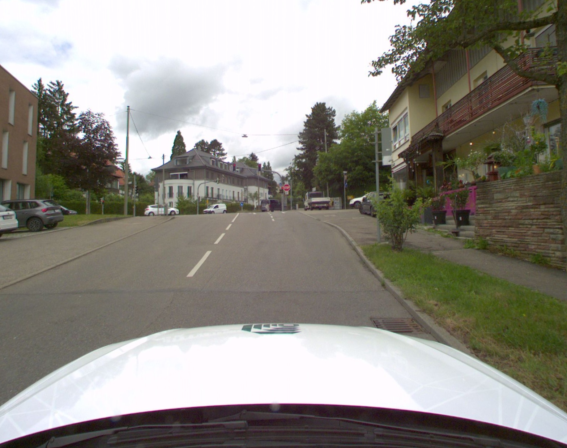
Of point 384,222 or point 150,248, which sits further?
point 150,248

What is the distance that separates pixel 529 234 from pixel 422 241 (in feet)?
10.5

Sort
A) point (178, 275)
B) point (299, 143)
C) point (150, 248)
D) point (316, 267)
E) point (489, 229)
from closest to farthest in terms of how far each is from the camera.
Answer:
point (178, 275), point (316, 267), point (489, 229), point (150, 248), point (299, 143)

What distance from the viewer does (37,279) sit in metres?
6.94

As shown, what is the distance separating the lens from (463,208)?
13.5 meters

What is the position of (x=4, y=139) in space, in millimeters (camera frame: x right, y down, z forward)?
(-19026, -5697, 22493)

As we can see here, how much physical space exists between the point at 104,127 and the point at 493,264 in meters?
25.0

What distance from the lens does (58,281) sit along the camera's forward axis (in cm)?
685

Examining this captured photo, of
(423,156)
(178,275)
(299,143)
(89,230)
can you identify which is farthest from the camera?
(299,143)

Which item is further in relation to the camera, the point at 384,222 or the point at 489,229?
the point at 489,229

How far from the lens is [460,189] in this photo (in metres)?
11.9

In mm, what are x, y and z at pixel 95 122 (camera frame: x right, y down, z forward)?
(-14285, -7623, 25307)

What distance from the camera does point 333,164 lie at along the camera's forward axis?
1514 inches

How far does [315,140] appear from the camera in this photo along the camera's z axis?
5231 centimetres

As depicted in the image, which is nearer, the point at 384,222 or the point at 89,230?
the point at 384,222

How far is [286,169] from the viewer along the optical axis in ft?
182

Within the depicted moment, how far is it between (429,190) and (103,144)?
21.3 metres

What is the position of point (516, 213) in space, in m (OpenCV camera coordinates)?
(5.22, -0.26, 8.17)

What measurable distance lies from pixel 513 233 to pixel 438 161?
7997 mm

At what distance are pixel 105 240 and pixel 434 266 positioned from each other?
11.7 metres

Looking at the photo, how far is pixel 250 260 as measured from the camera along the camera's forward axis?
327 inches

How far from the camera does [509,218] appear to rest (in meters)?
8.31

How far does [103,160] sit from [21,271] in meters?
20.0
